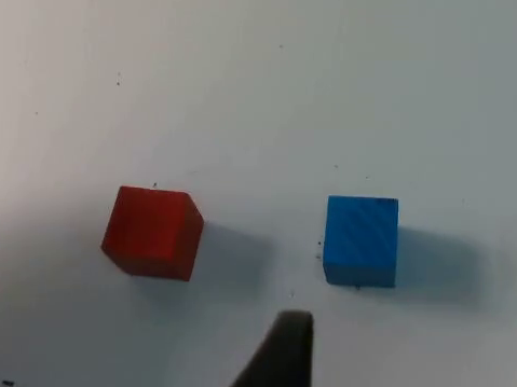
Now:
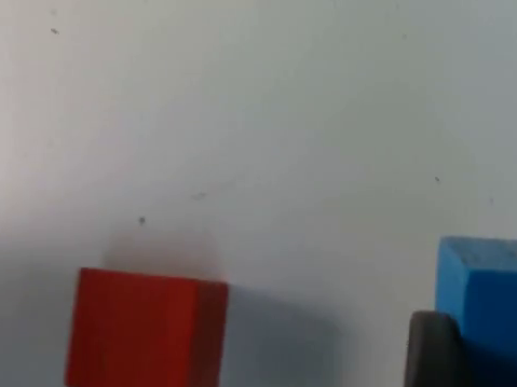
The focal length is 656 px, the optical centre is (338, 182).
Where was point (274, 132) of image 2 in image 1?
[242, 136]
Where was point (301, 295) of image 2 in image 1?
[249, 228]
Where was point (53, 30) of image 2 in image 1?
[111, 75]
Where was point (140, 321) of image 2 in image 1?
[152, 214]
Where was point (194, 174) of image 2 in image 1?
[190, 158]
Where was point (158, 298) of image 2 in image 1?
[164, 202]
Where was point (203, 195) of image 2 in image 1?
[194, 170]
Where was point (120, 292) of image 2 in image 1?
[142, 199]
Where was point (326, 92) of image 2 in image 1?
[276, 115]
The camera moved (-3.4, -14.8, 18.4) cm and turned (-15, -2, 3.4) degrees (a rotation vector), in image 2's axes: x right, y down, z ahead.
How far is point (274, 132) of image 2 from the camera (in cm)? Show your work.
Same point in image 1: (242, 136)
Lens distortion: small
Corrected for the turn = (242, 136) rotated by (15, 2, -3.4) degrees = (253, -38)
Disparity in y = -38 − 132 = -170 px
Pixels from centre = -38 − 182 = -220 px
Depth = (focal length × move down − pixels from centre × move ahead) / disparity = (656 × (-14.8) − (-220) × 18.4) / (-170) = (-9708.8 − (-4048)) / (-170) = -5660.8 / (-170) = 33.3 cm
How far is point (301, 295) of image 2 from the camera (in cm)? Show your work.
Same point in image 1: (249, 228)
Lens distortion: small
Corrected for the turn = (249, 228) rotated by (15, 2, -3.4) degrees = (269, 60)
Disparity in y = 60 − 295 = -235 px
Pixels from centre = 60 − 182 = -122 px
Depth = (focal length × move down − pixels from centre × move ahead) / disparity = (656 × (-14.8) − (-122) × 18.4) / (-235) = (-9708.8 − (-2244.8)) / (-235) = -7464 / (-235) = 31.8 cm
